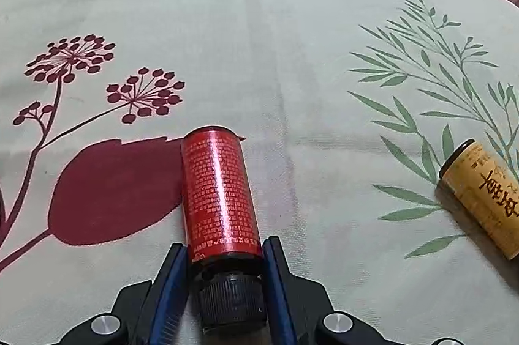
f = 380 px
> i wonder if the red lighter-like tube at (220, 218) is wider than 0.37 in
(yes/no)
Yes.
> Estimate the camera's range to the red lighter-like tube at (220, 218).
Approx. 11.4 cm.
